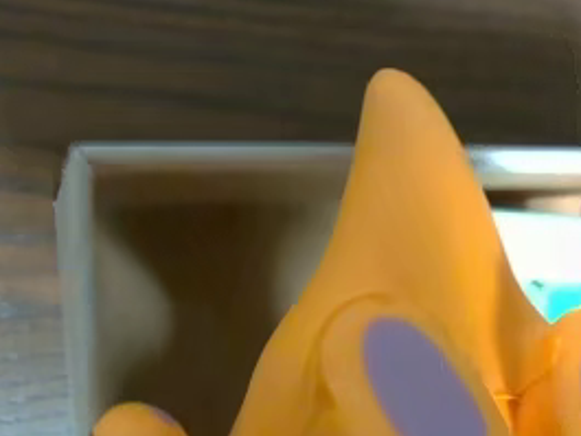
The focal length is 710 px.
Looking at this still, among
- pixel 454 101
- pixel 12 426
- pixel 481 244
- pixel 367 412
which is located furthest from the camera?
pixel 454 101

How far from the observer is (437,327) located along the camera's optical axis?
100 mm

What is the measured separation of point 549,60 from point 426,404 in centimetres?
20.5

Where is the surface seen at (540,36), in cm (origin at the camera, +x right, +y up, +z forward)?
(9.2, 6.7, 25.8)

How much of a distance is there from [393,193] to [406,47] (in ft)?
0.44

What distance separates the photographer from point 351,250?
116 mm

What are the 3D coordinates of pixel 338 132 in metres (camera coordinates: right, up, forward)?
(0.016, 0.027, 0.231)

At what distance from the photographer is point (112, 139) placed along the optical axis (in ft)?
0.69

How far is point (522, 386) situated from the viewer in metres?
0.11

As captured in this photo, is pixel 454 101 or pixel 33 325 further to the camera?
pixel 454 101

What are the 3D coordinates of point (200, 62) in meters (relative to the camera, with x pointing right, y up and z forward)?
(-0.026, 0.045, 0.218)

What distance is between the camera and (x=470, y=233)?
118mm

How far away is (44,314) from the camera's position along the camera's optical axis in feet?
0.66

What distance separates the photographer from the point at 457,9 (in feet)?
0.81

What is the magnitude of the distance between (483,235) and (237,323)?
10.9 centimetres

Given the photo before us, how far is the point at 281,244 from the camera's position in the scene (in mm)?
219

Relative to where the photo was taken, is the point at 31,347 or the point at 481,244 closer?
the point at 481,244

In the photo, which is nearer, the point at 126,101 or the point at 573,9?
the point at 126,101

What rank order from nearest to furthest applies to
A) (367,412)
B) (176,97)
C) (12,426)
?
(367,412)
(12,426)
(176,97)

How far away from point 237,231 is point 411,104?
99 mm

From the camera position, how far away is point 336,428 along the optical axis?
0.08 meters

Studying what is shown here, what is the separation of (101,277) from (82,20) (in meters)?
0.07

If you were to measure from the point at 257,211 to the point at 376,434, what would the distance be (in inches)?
5.53
